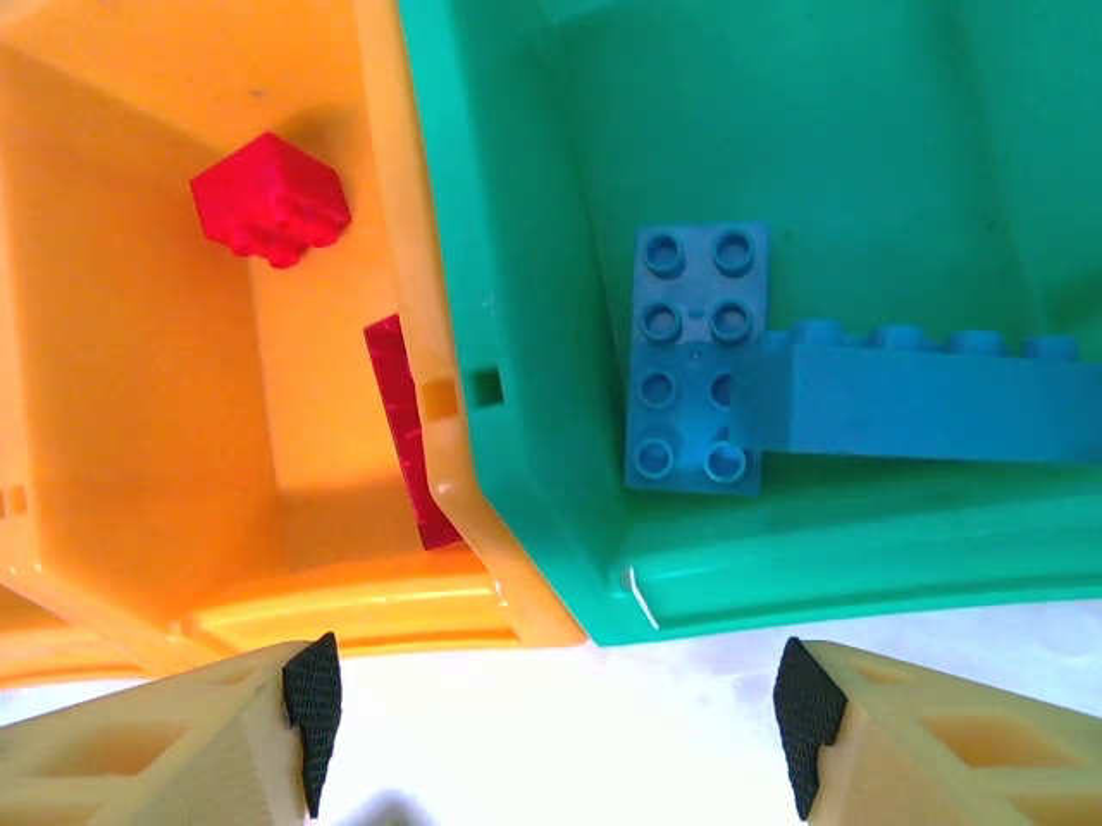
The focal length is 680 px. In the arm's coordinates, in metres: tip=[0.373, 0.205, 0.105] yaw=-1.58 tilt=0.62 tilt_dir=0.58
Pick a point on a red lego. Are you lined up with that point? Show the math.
Red lego: pixel (269, 202)
Spot straight below the gripper: (637, 608)
Error right in the image ≈ -0.109 m
Error up in the image ≈ 0.102 m
Image right, in the arm's axes = (cos(yaw), sin(yaw)) = (cos(-1.58), sin(-1.58)) = (-0.009, -1.000)
Image up, in the arm's axes = (-sin(yaw), cos(yaw)) = (1.000, -0.009)
Move = error right · image right + error up · image up = -0.109 · (-0.009, -1.000) + 0.102 · (1.000, -0.009) = (0.103, 0.108) m
New position = tip + move = (0.373, 0.205) + (0.103, 0.108) = (0.476, 0.313) m
Distance to move = √(0.103² + 0.108²) = 0.149 m
Lined up (within 0.02 m)? 0.149 ≥ 0.02, so no
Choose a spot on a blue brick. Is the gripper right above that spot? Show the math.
Blue brick: pixel (701, 276)
Spot straight below the gripper: (637, 608)
Error right in the image ≈ 0.009 m
Error up in the image ≈ 0.073 m
Image right, in the arm's axes = (cos(yaw), sin(yaw)) = (cos(-1.58), sin(-1.58)) = (-0.009, -1.000)
Image up, in the arm's axes = (-sin(yaw), cos(yaw)) = (1.000, -0.009)
Move = error right · image right + error up · image up = 0.009 · (-0.009, -1.000) + 0.073 · (1.000, -0.009) = (0.073, -0.010) m
New position = tip + move = (0.373, 0.205) + (0.073, -0.010) = (0.446, 0.195) m
Distance to move = √(0.073² + (-0.010)²) = 0.074 m
Lined up (within 0.02 m)? 0.074 ≥ 0.02, so no
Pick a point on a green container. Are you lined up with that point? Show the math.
Green container: pixel (913, 141)
Spot straight below the gripper: (637, 608)
Error right in the image ≈ 0.057 m
Error up in the image ≈ 0.107 m
Image right, in the arm's axes = (cos(yaw), sin(yaw)) = (cos(-1.58), sin(-1.58)) = (-0.009, -1.000)
Image up, in the arm's axes = (-sin(yaw), cos(yaw)) = (1.000, -0.009)
Move = error right · image right + error up · image up = 0.057 · (-0.009, -1.000) + 0.107 · (1.000, -0.009) = (0.106, -0.058) m
New position = tip + move = (0.373, 0.205) + (0.106, -0.058) = (0.479, 0.147) m
Distance to move = √(0.106² + (-0.058)²) = 0.121 m
Lined up (within 0.02 m)? 0.121 ≥ 0.02, so no
